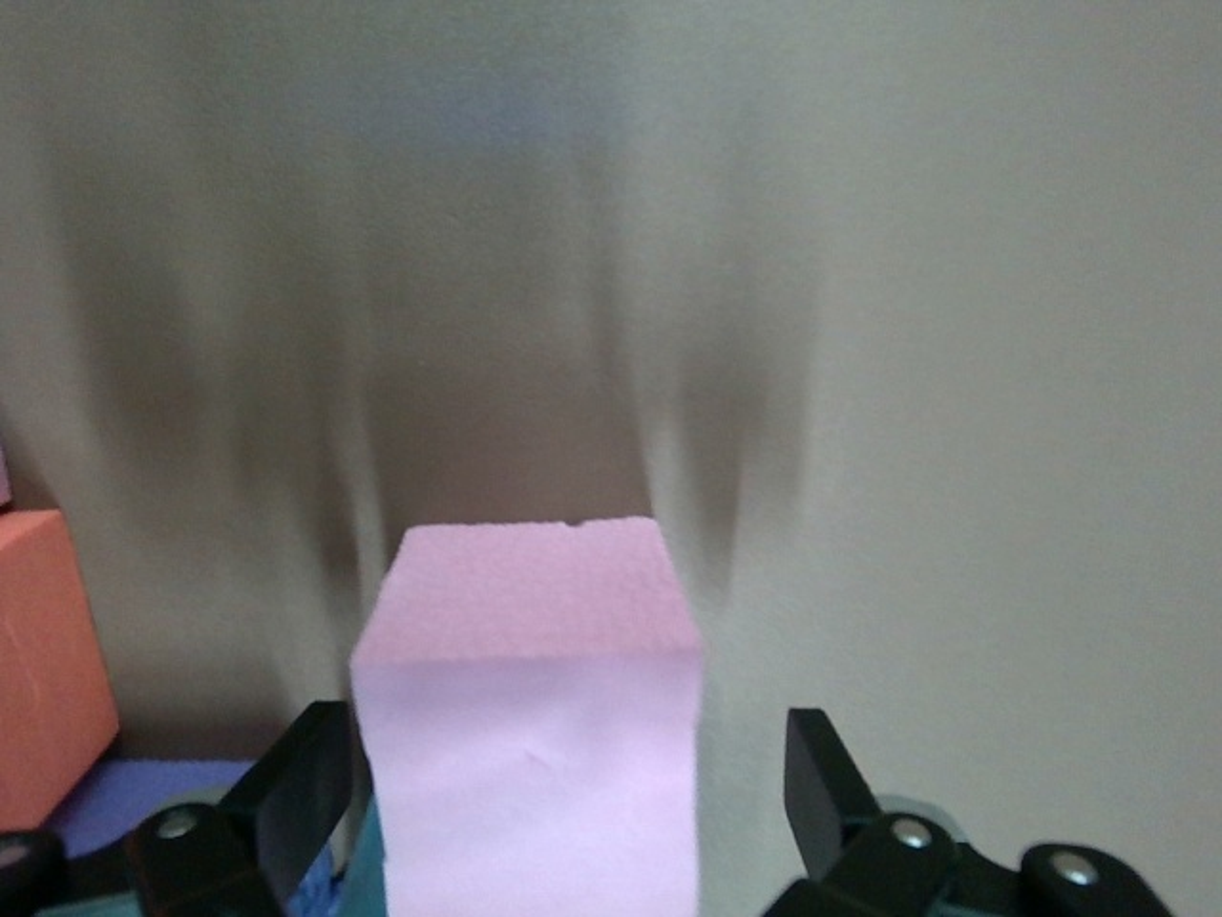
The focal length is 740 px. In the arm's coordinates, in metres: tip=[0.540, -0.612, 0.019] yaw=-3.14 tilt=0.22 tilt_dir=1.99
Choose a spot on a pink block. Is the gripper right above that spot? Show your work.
Pink block: at (527, 654)
Going straight down, the gripper lands at: (570, 746)
Error right in the picture ≈ -0.007 m
Error up in the picture ≈ 0.042 m
Picture right, in the arm's axes = (cos(yaw), sin(yaw)) = (cos(-3.14), sin(-3.14)) = (-1.000, -0.002)
Picture up, in the arm's axes = (-sin(yaw), cos(yaw)) = (0.002, -1.000)
Move = error right × picture right + error up × picture up = -0.007 × (-1.000, -0.002) + 0.042 × (0.002, -1.000) = (0.007, -0.042) m
New position = tip + move = (0.540, -0.612) + (0.007, -0.042) = (0.547, -0.654) m
Length of the move = √(0.007² + (-0.042)²) = 0.043 m
Lined up (within 0.02 m)? 0.043 ≥ 0.02, so no
